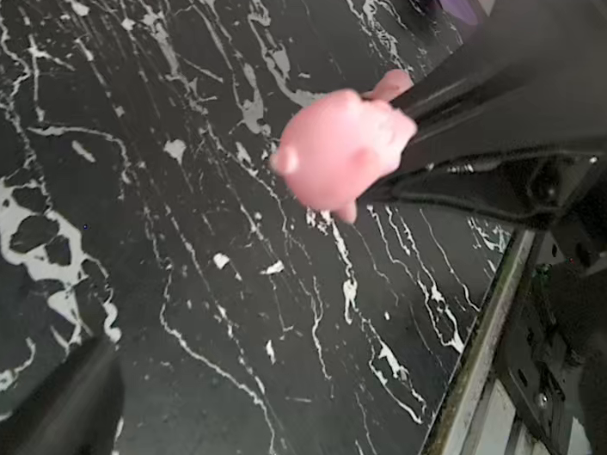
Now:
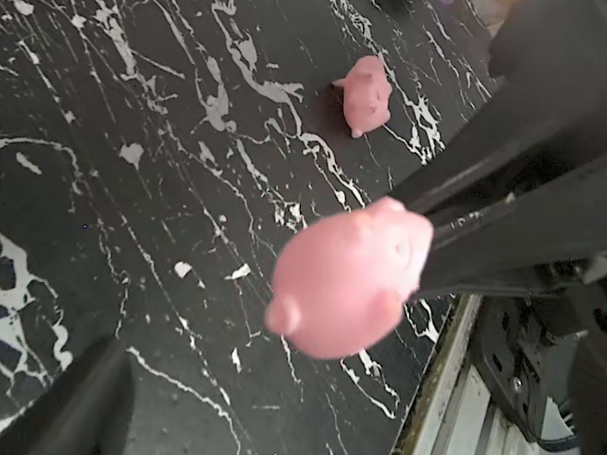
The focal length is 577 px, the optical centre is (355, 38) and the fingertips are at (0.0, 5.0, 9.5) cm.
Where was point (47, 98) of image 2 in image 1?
[100, 92]
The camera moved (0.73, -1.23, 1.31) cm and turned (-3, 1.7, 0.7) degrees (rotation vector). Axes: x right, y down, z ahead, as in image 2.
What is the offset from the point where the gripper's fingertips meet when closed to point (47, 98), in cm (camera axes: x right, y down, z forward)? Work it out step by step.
Same point in image 1: (100, 92)
Lens distortion: small
Corrected for the turn = (100, 92) rotated by (3, -1.7, -0.7) degrees = (81, 65)
Shift in x = 81 - 47 = 34 px
Pixels from centre = 81 - 355 = -274 px
Depth = (focal length * move right - pixels from centre * move ahead) / shift = (577 * 0.73 - (-274) * 1.31) / 34 = (421.21 - (-358.94)) / 34 = 780.15 / 34 = 22.9 cm
Right of the camera: about -12.2 cm
Down from the camera: about 2.2 cm
From the fingertips = (right, down, depth) - fingertips = (-12.2, 2.2, 22.9) - (0.0, 5.0, 9.5) = (-12.2, -2.8, 13.4) cm
Would closing now pinch that exact spot? no
